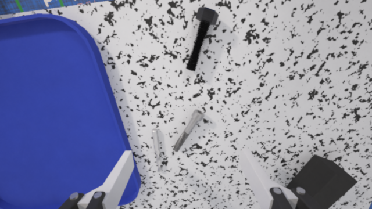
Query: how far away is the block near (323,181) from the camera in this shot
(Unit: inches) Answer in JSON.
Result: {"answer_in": 6.7}
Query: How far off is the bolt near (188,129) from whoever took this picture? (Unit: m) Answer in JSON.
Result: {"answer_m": 0.169}
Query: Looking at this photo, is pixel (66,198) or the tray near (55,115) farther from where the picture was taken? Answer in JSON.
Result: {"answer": "pixel (66,198)"}
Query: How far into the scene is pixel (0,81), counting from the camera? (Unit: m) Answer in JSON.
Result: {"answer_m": 0.158}
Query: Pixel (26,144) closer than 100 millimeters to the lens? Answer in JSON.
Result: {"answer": false}
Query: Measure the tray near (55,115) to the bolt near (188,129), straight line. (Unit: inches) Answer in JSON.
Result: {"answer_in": 5.8}
